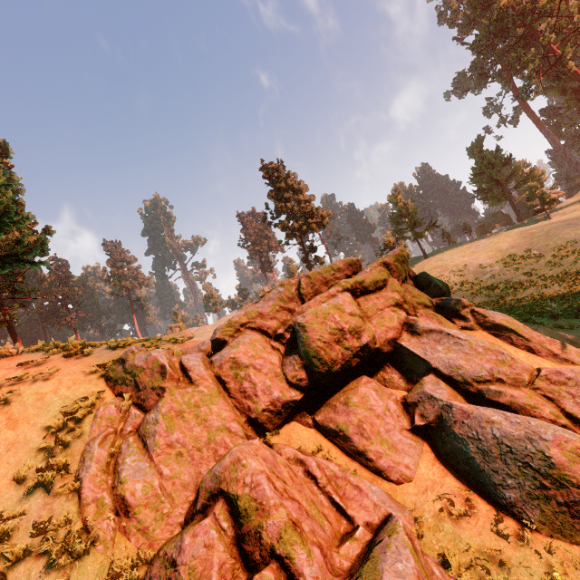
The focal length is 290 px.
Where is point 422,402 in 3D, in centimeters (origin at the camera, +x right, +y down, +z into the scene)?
(297, 253, 650)

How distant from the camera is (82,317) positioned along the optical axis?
76562mm

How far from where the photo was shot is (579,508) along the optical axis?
417cm

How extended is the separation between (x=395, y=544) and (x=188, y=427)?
4056 millimetres

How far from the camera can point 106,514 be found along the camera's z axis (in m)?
4.77

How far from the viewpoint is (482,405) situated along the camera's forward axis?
6262 millimetres

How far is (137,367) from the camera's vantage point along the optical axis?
6832 mm

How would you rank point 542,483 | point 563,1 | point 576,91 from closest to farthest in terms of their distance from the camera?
1. point 542,483
2. point 563,1
3. point 576,91

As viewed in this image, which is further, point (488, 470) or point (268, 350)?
point (268, 350)

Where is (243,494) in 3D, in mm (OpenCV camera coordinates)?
(-662, 2899, 4113)

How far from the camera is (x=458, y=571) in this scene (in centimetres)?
398

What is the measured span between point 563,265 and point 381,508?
1215 inches

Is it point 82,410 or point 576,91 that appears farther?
point 576,91

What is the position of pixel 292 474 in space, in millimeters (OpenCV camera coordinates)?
(38, 3120, 4906)

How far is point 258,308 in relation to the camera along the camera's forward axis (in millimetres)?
8133

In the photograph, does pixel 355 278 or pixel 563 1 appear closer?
pixel 355 278

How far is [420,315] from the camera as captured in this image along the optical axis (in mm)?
9148

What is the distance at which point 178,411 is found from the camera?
6.04 meters

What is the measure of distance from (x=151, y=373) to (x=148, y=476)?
211 centimetres

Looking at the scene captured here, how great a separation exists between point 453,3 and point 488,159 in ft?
132

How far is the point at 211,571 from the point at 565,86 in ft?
293

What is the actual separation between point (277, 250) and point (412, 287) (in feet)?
206

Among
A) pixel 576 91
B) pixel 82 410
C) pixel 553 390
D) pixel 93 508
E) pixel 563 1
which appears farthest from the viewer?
pixel 576 91
